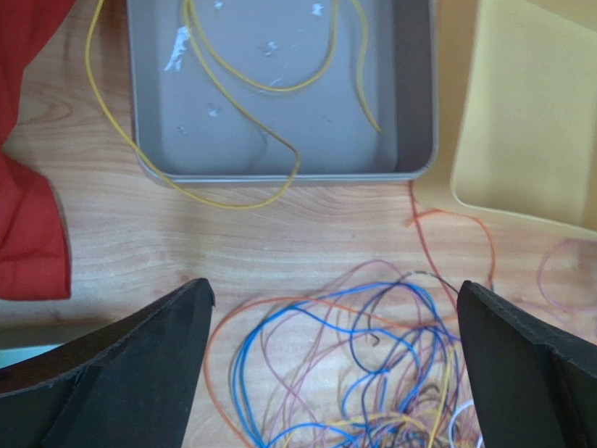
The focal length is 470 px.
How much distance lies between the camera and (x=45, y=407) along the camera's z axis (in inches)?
2.62

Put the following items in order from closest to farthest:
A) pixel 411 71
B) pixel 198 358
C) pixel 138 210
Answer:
pixel 198 358 < pixel 138 210 < pixel 411 71

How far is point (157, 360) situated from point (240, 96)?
0.248 m

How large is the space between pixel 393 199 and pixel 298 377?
14.9 cm

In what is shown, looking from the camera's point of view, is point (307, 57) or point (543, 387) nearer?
point (543, 387)

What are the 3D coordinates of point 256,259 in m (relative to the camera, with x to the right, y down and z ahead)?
(-0.029, 0.025, 0.329)

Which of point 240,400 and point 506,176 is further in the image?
point 506,176

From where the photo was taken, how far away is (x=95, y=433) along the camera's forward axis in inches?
3.13

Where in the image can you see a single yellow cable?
[280,90]

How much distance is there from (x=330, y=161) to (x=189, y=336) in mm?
232

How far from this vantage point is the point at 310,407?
33.9 centimetres

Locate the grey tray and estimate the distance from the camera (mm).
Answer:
(416, 100), 324 mm

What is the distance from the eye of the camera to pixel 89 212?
0.301 meters

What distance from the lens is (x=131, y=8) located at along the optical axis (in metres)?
0.276

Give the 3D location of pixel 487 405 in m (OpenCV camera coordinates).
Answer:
(0.048, 0.046, 0.113)

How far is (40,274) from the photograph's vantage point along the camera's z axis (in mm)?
285

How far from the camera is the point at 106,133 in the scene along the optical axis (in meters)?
0.304

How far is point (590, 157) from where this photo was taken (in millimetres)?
408
